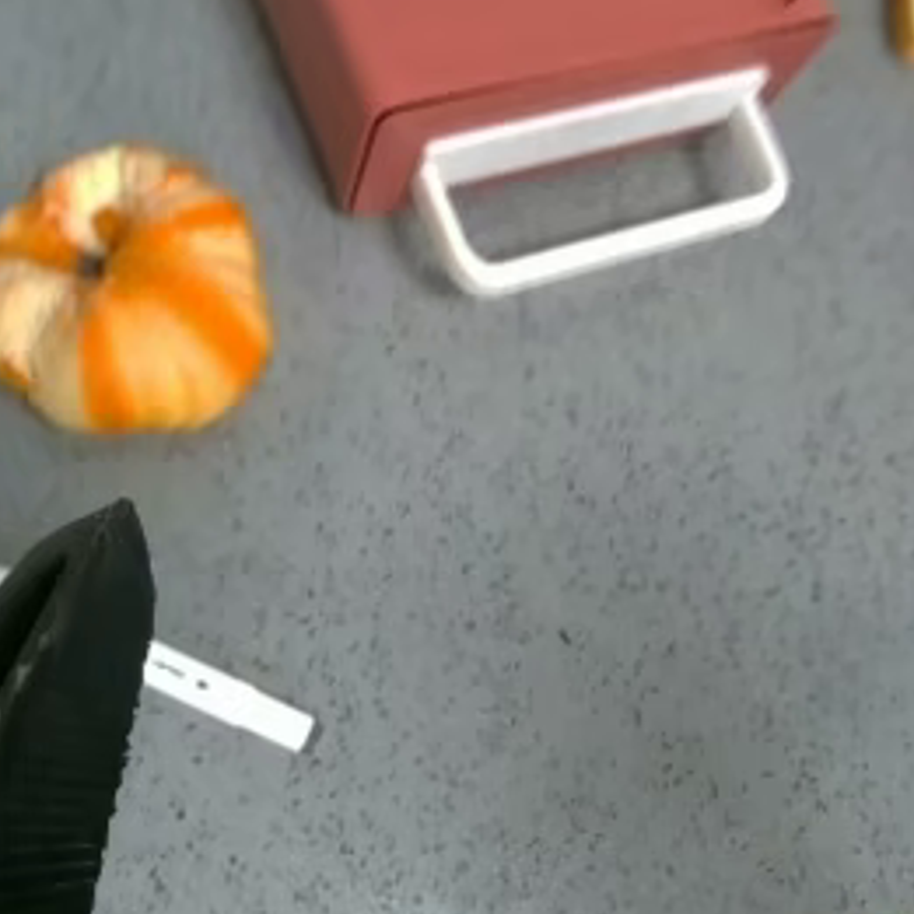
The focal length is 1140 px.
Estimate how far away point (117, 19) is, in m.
0.443
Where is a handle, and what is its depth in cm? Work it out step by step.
Pixel: (509, 148)
Edges: (583, 105), (618, 262)
Span in the image = √((618 − 583)² + (262 − 105)²) = 161 px
True span ≈ 6.1 cm
Depth = focal length × true span / span in the image = 1140 × 6.1 / 161 = 43.2 cm
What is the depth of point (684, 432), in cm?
47.4
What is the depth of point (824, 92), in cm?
52.7
